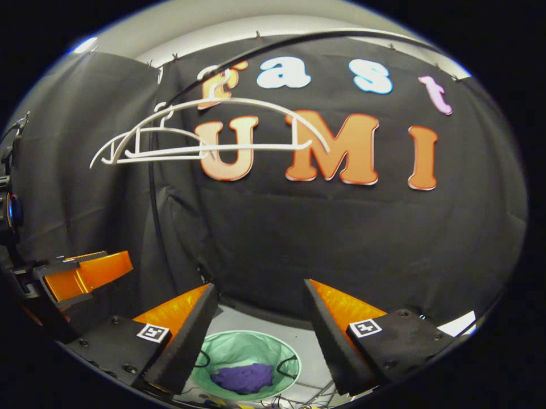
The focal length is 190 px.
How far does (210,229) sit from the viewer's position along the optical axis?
2.929 ft

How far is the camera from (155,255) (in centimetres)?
85.3

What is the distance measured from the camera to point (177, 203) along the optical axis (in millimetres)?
932

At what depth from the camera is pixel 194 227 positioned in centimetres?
93.8

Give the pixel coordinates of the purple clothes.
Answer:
(242,378)

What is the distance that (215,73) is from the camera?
0.800 ft

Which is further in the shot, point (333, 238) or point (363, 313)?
point (333, 238)

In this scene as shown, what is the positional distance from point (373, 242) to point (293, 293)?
0.482 metres

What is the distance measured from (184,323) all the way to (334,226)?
0.701 metres

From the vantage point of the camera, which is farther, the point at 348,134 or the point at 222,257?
the point at 222,257

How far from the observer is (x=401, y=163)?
1.926 feet

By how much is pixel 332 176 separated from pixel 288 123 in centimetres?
30.1

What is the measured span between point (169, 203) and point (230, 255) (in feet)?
1.616

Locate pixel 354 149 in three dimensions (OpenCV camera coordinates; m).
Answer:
(0.322, -0.242, 0.635)

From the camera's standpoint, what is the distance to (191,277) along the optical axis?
1002 millimetres

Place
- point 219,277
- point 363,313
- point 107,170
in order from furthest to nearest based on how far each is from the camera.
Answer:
point 219,277 > point 107,170 > point 363,313

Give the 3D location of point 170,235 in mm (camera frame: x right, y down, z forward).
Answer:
(-589, 204, 922)

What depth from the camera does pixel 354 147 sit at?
633mm

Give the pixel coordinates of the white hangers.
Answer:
(207, 136)
